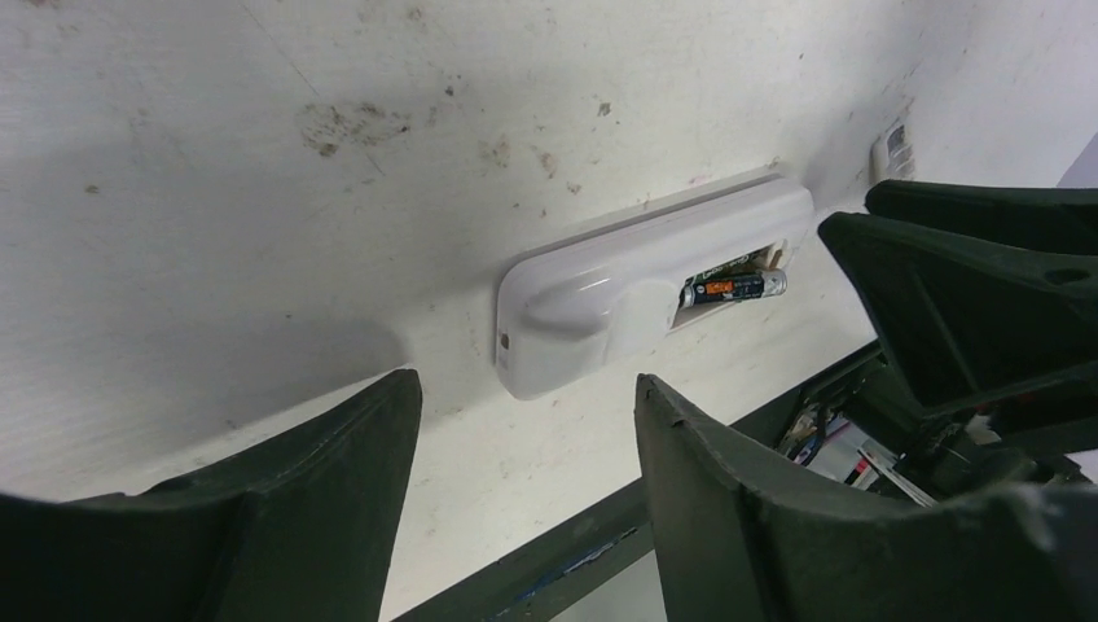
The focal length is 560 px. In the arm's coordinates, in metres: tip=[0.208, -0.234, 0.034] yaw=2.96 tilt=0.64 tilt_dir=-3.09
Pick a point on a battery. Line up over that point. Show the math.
Battery: at (752, 285)
Going straight down, the gripper lands at: (475, 323)
Error right in the picture ≈ 0.099 m
Error up in the picture ≈ -0.015 m (measured parallel to the ground, though from here the point appears above the landing spot)
Picture right, in the arm's axes = (cos(yaw), sin(yaw)) = (cos(2.96), sin(2.96)) = (-0.984, 0.181)
Picture up, in the arm's axes = (-sin(yaw), cos(yaw)) = (-0.181, -0.984)
Move = error right × picture right + error up × picture up = 0.099 × (-0.984, 0.181) + (-0.015) × (-0.181, -0.984) = (-0.095, 0.033) m
New position = tip + move = (0.208, -0.234) + (-0.095, 0.033) = (0.113, -0.201) m
Length of the move = √((-0.095)² + 0.033²) = 0.101 m
Lined up already (within 0.02 m)? 0.101 ≥ 0.02, so no
